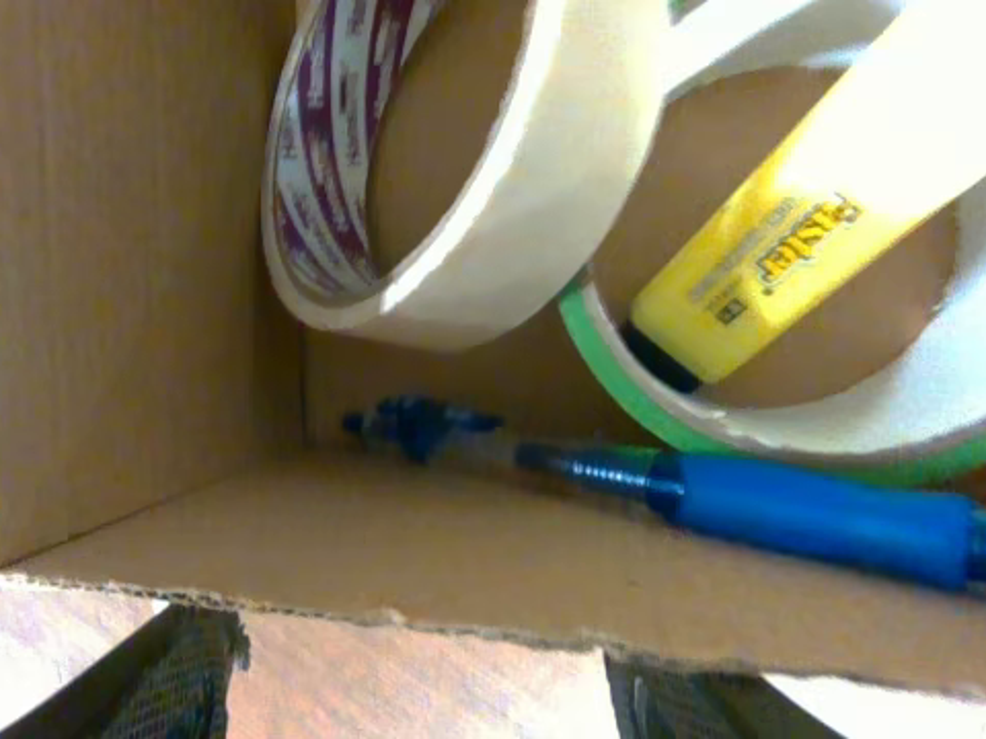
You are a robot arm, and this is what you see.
For someone behind the camera facing the same way, is the blue pen at [919, 536] on their right-hand side? -> Yes
Which direction, left or right in the image, do you nudge the pale tape roll at [508, 245] to move it farther from the blue pen at [919, 536]? -> Left
